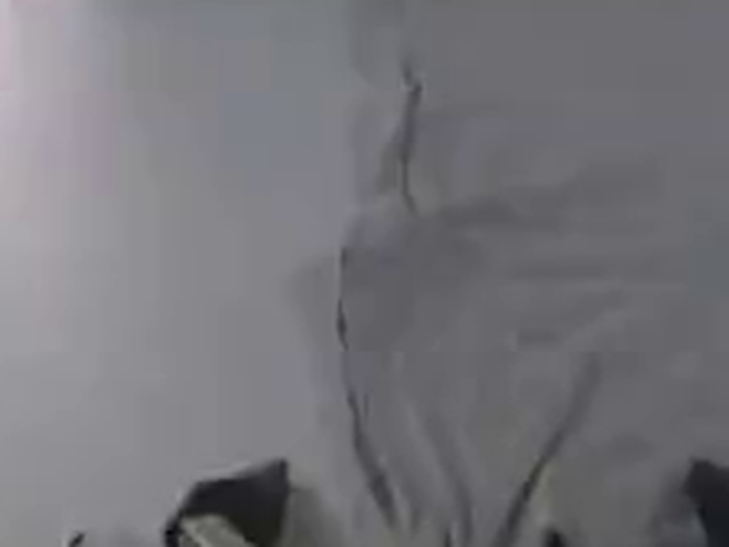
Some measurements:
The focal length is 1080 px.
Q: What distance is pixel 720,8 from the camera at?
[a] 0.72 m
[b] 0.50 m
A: [b] 0.50 m
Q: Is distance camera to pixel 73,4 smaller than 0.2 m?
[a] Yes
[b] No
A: [b] No
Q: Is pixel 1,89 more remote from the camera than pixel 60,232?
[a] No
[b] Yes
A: [b] Yes
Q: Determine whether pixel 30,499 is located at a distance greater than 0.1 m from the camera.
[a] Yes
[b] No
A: [a] Yes
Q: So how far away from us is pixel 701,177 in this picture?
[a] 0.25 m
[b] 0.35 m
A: [b] 0.35 m
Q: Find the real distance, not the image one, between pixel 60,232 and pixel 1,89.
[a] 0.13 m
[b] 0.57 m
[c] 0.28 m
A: [a] 0.13 m
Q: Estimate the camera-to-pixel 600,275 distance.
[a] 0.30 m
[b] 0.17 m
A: [a] 0.30 m
